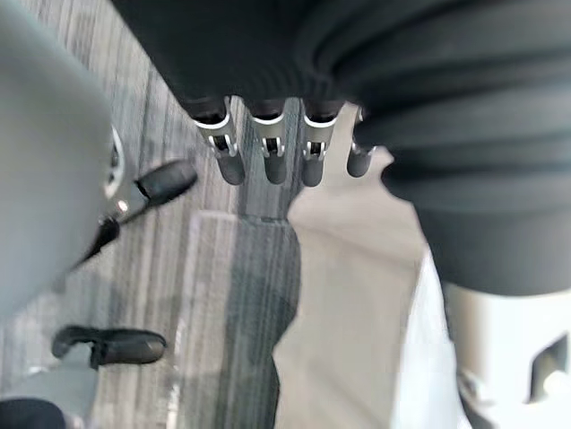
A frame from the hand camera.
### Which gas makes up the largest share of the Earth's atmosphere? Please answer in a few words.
Nitrogen gas

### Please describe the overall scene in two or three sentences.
The photo looks past a dark robotic hand, whose fingertips point downward near the top, with a ribbed black sleeve and a white section on the right. Below is a grey, streaked surface beside a large beige area with an uneven edge. Blurred grey and black mechanical parts are visible on the left.

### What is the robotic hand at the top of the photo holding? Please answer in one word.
Nothing

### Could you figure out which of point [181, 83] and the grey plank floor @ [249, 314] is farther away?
The grey plank floor @ [249, 314].

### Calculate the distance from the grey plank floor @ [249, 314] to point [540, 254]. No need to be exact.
Around 66 centimeters.

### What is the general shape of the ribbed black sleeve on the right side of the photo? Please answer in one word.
Cylindrical

